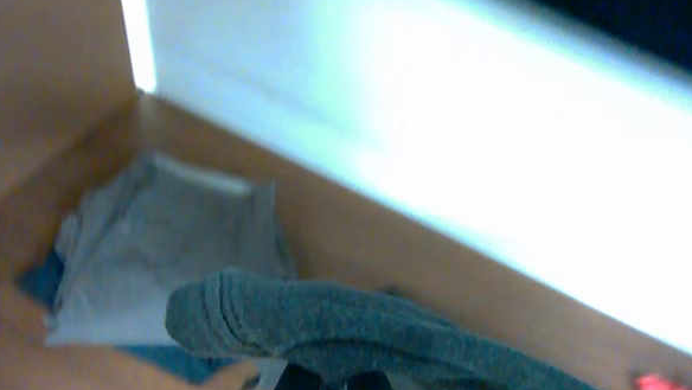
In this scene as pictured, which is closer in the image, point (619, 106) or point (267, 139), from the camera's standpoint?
point (619, 106)

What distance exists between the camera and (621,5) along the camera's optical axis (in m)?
0.418

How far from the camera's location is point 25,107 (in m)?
0.541

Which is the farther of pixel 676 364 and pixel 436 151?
pixel 676 364

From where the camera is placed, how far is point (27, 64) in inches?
20.38

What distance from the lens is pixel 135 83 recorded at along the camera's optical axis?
2.390ft

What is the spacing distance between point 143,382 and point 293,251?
27.4cm

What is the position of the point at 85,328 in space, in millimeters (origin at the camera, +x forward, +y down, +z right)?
(463, 166, -323)

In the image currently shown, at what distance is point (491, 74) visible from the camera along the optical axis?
51.4 cm

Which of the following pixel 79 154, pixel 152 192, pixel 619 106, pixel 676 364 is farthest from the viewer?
pixel 676 364

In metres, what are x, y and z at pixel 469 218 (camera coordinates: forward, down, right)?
(0.703, 0.043, 0.224)

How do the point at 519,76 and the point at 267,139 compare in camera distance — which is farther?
the point at 267,139

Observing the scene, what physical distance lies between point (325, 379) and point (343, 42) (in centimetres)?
55.2

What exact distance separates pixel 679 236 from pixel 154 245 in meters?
0.766

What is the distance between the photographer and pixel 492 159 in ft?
1.983

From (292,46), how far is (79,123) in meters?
0.391

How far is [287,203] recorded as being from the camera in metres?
0.692

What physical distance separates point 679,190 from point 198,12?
75.1 centimetres

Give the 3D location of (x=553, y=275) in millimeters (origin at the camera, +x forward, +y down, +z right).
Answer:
(728, 152, 392)

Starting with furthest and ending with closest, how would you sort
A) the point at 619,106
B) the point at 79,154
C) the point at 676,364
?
the point at 676,364 → the point at 79,154 → the point at 619,106

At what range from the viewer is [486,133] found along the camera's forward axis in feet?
1.894

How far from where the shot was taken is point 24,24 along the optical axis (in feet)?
1.612

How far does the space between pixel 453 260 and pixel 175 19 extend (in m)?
0.638
